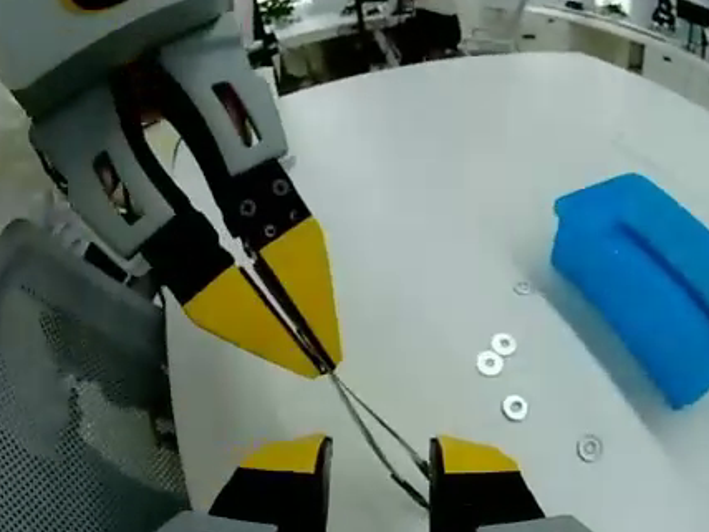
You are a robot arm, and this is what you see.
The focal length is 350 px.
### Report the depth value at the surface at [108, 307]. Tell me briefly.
Looks like 22.7cm.

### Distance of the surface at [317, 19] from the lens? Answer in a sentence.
Its depth is about 229.3cm.

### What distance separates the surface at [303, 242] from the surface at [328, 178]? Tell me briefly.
Roughly 27.9cm in a straight line.

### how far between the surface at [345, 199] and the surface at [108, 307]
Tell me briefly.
Somewhere around 23.7cm.

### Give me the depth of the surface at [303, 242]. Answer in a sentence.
I'd say 10.7cm.

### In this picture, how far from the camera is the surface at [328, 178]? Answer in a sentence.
I'd say 37.2cm.

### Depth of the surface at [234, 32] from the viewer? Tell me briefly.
Depth: 9.3cm.

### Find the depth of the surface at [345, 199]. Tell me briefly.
33.8cm from the camera.

